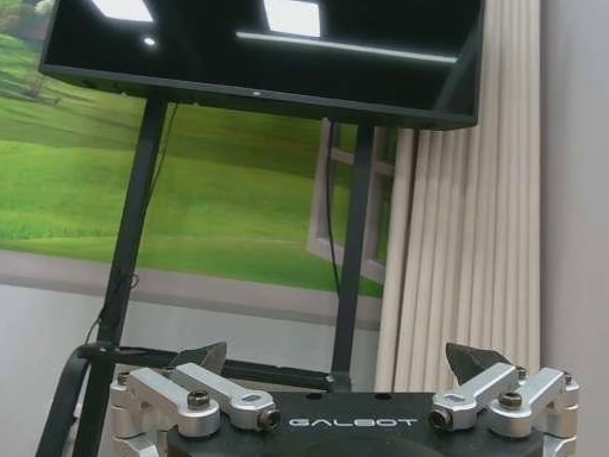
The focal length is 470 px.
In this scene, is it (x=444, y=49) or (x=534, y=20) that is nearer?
(x=444, y=49)

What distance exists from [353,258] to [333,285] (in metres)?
0.14

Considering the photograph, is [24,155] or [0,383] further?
[24,155]

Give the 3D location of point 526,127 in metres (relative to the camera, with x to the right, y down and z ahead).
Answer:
(0.552, -0.250, 1.151)

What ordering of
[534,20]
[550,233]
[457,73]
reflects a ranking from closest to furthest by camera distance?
[457,73] < [550,233] < [534,20]

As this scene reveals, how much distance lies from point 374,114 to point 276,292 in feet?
1.61

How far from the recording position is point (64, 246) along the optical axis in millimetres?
1182

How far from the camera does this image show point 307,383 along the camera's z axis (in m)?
0.85

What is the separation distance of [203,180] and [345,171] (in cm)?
37.3

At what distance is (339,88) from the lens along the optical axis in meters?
1.02

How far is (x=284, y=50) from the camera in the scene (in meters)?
1.04

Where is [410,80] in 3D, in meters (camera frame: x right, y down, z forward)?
(0.233, -0.324, 1.024)

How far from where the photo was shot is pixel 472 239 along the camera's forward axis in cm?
108.1

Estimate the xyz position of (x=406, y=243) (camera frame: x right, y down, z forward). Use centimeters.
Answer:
(23.9, 3.6, 109.3)

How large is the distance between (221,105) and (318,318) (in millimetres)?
561

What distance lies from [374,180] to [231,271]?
44.4 cm

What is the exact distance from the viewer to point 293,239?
120.3cm

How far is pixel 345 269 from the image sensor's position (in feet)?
3.48

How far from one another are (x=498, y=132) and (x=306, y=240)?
0.55 m

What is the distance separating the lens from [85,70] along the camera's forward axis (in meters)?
1.02

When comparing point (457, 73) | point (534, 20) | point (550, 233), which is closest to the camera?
point (457, 73)

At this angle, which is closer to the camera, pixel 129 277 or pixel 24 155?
pixel 129 277

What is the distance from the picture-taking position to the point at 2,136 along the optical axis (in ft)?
4.06
